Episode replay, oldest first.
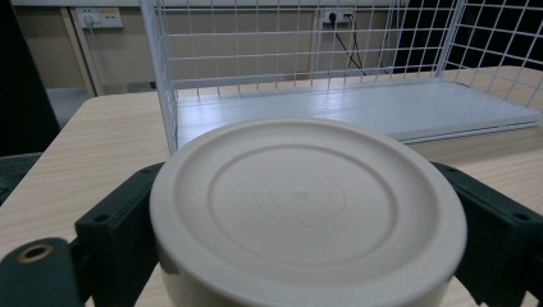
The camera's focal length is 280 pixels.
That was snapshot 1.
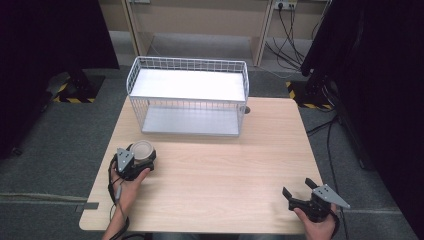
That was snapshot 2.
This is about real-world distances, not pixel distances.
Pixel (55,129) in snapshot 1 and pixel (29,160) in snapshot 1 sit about 0.18 metres from each other.
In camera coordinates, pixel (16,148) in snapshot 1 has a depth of 1.08 metres.
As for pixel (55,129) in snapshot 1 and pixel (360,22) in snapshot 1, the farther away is pixel (360,22) in snapshot 1.
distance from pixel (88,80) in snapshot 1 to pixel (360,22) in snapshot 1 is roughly 1.49 metres
